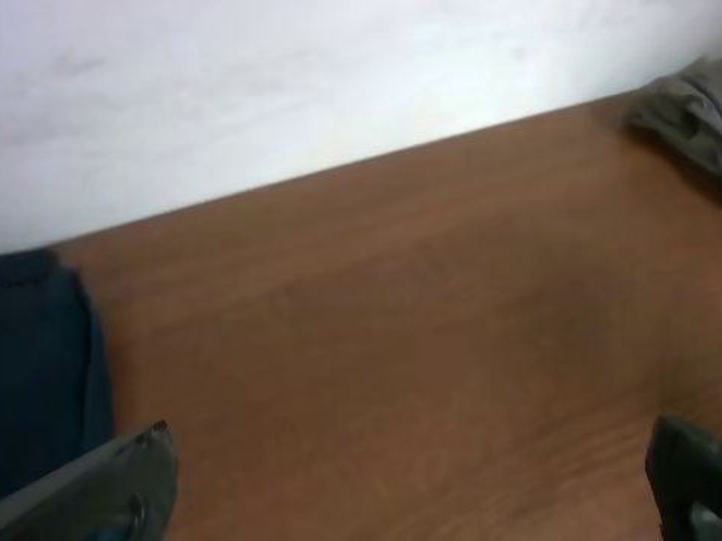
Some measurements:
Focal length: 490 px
Query: How far ahead of the fingertips is the navy cloth at column 20, row 377, measured along the gripper's pointing direction? Use inches.
Result: 8.4in.
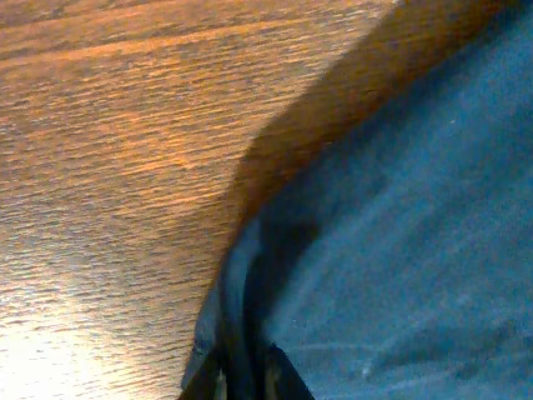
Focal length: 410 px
Query: How far ahead of the fingertips is the navy cloth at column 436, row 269, measured along the gripper's pointing direction? Use inches.
Result: 0.6in.
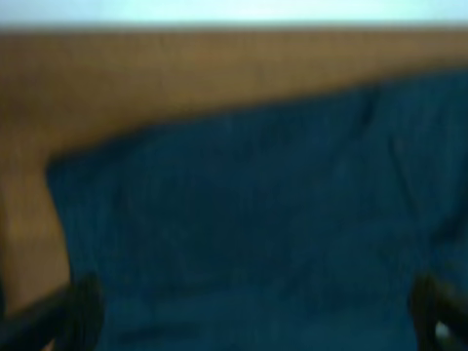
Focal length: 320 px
Query: How far ahead of the fingertips is the navy cloth at column 258, row 218, measured along the gripper's pointing direction? Use inches.
Result: 4.6in.
